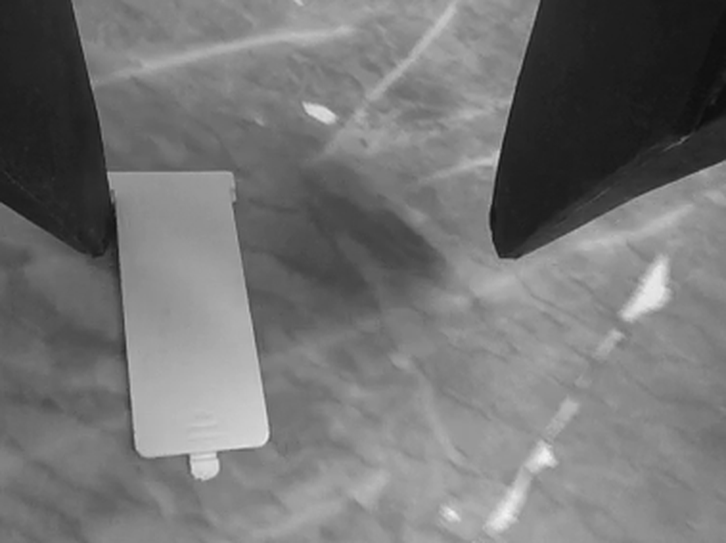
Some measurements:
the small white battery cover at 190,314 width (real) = 0.024 m
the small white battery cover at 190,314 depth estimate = 0.147 m
